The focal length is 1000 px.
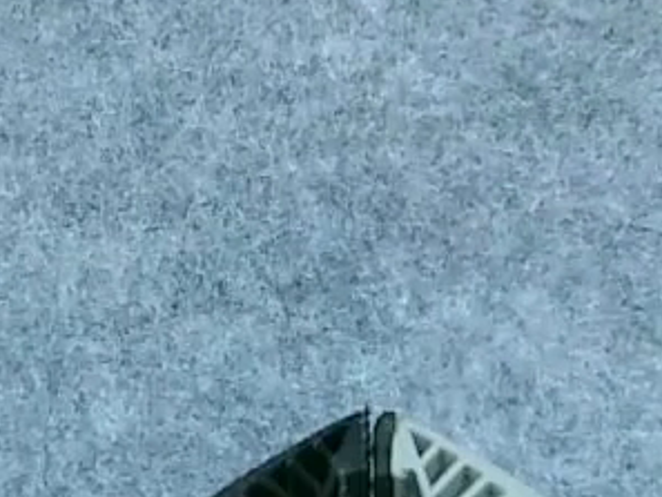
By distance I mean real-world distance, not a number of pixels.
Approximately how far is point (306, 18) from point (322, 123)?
0.74 inches

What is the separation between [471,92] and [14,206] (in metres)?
0.091

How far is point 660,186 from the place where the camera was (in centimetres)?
14.5

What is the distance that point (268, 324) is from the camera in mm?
169

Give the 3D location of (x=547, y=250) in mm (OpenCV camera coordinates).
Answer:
(33, 0, 151)

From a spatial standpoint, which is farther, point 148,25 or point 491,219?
point 148,25

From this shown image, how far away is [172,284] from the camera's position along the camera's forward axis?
178 mm

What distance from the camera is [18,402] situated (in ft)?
0.623

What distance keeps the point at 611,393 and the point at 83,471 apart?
0.311 feet

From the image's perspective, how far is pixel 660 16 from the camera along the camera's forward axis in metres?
0.148

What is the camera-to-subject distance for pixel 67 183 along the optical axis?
0.191m

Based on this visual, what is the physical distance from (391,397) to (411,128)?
43mm

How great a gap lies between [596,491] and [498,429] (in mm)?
17

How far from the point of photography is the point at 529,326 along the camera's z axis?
15.0 centimetres

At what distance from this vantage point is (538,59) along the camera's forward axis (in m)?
0.154

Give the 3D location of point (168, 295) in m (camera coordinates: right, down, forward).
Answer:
(-0.028, 0.008, 0.179)

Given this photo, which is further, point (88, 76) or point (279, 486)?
point (88, 76)

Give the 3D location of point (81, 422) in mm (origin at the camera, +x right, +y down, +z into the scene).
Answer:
(-44, 31, 183)

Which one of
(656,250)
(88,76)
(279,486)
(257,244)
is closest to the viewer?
(279,486)

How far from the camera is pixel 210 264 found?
17.5 cm

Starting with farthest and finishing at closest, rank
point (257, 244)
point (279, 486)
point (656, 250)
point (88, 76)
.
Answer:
point (88, 76) > point (257, 244) > point (656, 250) > point (279, 486)

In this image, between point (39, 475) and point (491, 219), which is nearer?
point (491, 219)

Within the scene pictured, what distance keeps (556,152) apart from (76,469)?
101mm
